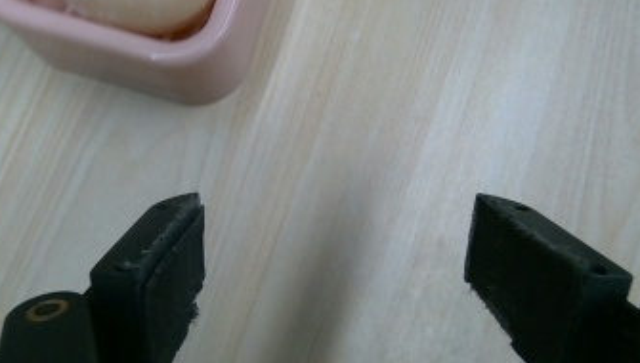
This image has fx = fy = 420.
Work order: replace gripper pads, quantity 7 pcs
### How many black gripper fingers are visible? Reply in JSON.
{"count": 2}

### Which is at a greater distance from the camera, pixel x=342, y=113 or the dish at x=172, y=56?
pixel x=342, y=113

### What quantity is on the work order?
7 pcs

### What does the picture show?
A robot gripper's two black fingers are open above a pale wood-grain surface, with part of a pink container holding something pale at the top left.

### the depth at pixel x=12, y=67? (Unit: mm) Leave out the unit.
152

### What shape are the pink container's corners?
Rounded

